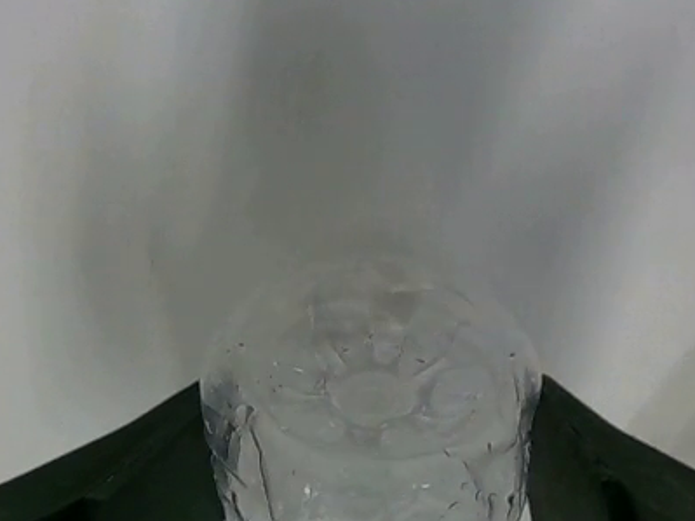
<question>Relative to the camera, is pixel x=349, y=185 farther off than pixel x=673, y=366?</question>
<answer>nope</answer>
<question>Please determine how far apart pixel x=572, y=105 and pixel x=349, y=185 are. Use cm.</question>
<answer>~5.1 cm</answer>
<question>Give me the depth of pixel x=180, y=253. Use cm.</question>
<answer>~17.2 cm</answer>
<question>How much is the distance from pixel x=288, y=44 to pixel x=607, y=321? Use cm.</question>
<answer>~10.7 cm</answer>
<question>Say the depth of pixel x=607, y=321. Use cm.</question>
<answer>~17.7 cm</answer>
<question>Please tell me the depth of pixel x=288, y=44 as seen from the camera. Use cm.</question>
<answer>~13.9 cm</answer>
